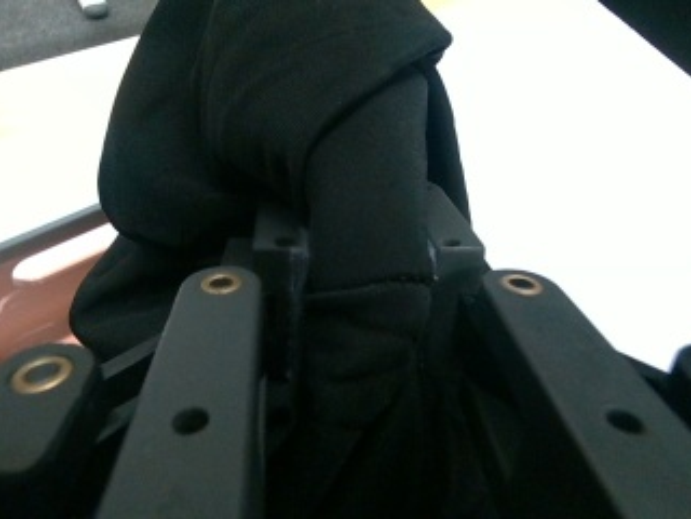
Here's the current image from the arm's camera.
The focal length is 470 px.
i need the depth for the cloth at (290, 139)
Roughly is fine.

about 9 cm

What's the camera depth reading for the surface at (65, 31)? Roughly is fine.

about 123 cm

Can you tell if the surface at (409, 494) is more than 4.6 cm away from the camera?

yep

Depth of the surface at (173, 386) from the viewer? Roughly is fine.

about 6 cm

